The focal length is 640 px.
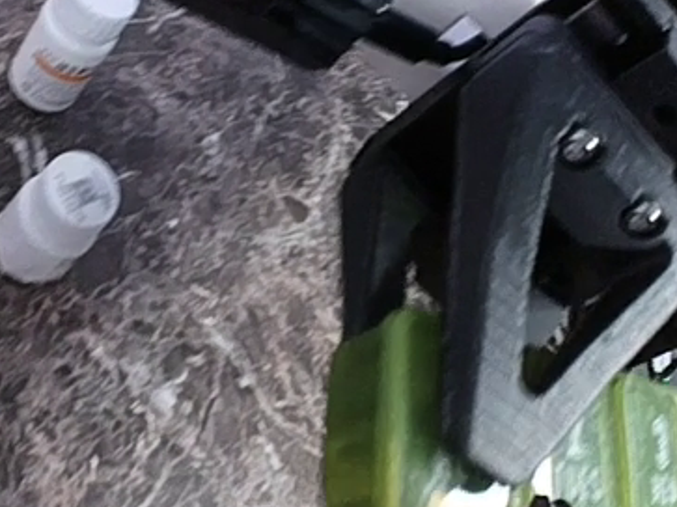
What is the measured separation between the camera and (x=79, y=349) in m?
0.212

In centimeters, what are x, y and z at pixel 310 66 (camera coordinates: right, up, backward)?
(-0.7, 4.3, -14.4)

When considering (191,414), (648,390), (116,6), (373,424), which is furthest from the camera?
(191,414)

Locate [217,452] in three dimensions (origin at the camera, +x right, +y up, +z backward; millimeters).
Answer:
(-47, -75, -233)

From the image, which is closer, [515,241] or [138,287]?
[515,241]

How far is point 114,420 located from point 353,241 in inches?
4.76

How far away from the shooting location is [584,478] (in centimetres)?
10.9

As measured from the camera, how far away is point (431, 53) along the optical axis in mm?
150

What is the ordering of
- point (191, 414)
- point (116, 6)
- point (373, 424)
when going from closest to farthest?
1. point (373, 424)
2. point (116, 6)
3. point (191, 414)

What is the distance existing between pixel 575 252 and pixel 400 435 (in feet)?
0.211

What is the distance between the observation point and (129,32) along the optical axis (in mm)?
296

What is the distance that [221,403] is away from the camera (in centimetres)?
24.5

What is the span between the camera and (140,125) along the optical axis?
0.909ft

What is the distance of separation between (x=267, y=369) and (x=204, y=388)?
0.035 m

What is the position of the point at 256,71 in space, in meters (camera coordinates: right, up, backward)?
(-0.048, 0.103, -0.355)

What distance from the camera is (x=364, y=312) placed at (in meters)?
0.131

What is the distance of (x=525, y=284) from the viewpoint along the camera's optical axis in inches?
4.05

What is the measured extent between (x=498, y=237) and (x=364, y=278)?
0.040 metres

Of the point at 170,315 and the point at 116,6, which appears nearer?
the point at 116,6

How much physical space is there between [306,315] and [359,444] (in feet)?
0.665

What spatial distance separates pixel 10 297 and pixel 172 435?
0.075m

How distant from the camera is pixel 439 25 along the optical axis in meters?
0.149

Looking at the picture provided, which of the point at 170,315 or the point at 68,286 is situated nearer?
the point at 68,286
